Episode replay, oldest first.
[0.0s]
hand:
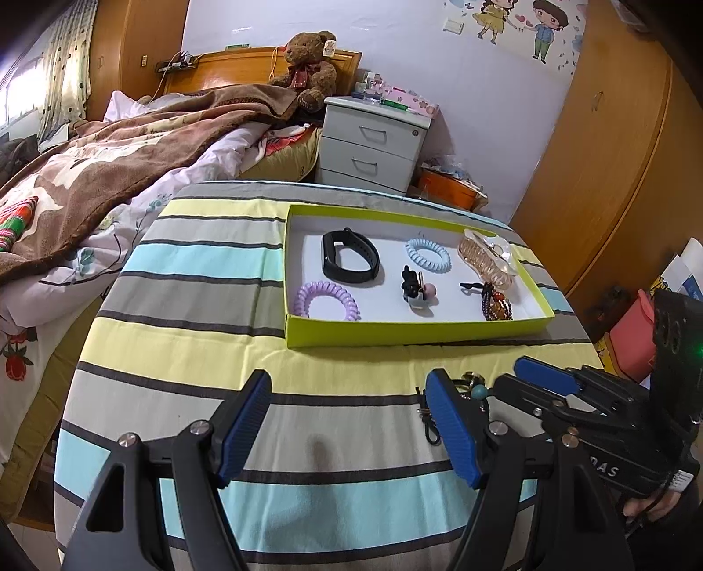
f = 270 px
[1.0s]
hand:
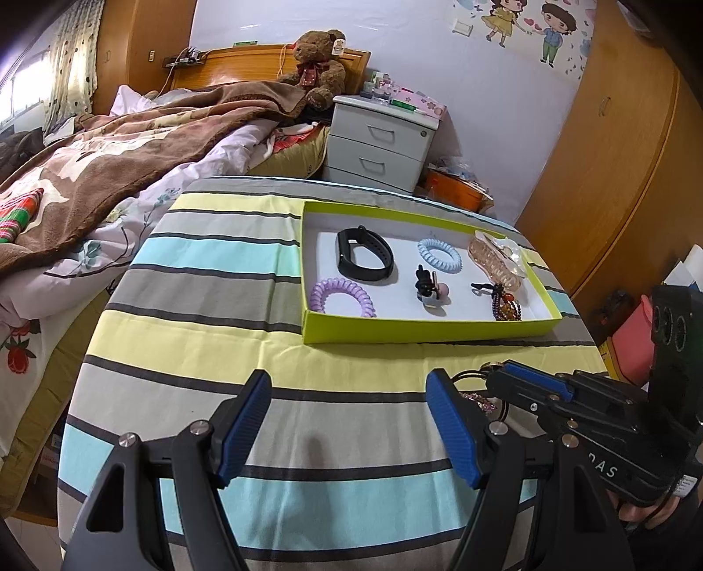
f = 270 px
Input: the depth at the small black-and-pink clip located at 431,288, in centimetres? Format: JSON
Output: {"value_cm": 23.2}
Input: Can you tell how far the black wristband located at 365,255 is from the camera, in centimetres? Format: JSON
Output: {"value_cm": 26.9}
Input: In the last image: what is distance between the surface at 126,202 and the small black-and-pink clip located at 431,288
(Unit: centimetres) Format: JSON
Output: {"value_cm": 51.8}
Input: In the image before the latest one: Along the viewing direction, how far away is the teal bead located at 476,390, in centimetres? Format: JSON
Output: {"value_cm": 18.0}
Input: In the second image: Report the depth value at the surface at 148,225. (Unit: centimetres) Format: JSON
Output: {"value_cm": 37.0}
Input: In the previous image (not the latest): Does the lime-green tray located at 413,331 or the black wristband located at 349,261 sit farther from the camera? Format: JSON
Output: {"value": "black wristband"}
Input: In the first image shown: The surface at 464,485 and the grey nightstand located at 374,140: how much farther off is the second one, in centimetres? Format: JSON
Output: {"value_cm": 74.1}
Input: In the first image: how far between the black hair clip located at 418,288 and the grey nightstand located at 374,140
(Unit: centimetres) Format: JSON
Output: {"value_cm": 88.0}
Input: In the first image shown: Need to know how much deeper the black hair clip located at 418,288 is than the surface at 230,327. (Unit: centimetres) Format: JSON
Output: {"value_cm": 4.3}
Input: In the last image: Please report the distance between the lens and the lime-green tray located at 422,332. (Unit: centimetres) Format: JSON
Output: {"value_cm": 19.6}
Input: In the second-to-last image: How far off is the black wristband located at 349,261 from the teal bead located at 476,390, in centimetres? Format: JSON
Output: {"value_cm": 16.7}
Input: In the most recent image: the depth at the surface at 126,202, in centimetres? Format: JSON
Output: {"value_cm": 34.4}
